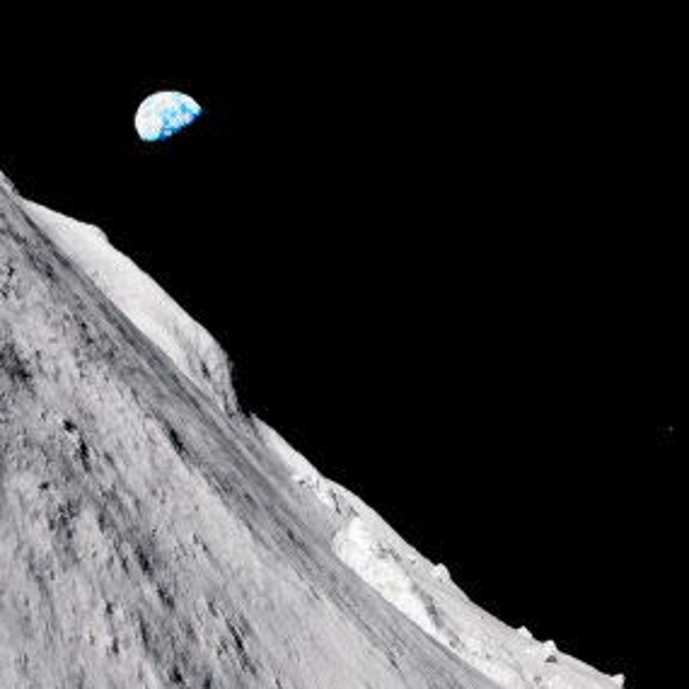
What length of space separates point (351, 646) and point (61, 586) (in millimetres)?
18289

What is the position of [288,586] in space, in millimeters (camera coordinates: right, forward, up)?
(-2368, 31925, -9939)

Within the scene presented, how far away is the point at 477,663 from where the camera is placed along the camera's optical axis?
6824 centimetres

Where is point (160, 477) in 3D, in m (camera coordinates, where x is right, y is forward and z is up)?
(-7.21, 29.86, -5.18)

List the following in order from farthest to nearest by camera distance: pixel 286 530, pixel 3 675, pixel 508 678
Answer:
pixel 508 678 > pixel 286 530 > pixel 3 675

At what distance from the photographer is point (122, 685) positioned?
585 inches

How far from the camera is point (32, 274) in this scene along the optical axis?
46382mm

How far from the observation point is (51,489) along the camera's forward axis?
63.8ft

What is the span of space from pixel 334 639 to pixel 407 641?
1462 cm

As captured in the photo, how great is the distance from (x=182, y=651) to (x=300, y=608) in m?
12.8

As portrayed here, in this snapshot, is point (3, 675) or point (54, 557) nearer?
point (3, 675)

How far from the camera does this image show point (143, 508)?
24548 millimetres

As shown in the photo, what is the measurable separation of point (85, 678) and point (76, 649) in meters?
0.68

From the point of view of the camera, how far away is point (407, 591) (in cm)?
7122

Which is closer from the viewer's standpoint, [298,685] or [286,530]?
[298,685]

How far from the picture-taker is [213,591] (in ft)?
77.3

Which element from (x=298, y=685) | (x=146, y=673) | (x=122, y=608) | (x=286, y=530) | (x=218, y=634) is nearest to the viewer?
(x=146, y=673)

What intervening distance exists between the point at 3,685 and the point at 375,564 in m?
64.0

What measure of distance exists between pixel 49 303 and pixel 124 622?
95.9 feet

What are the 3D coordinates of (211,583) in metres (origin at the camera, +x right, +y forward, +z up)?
(-4.18, 23.96, -7.42)

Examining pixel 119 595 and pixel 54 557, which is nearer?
pixel 54 557

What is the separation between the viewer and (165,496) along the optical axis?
27960 mm

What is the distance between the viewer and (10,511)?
54.4 ft
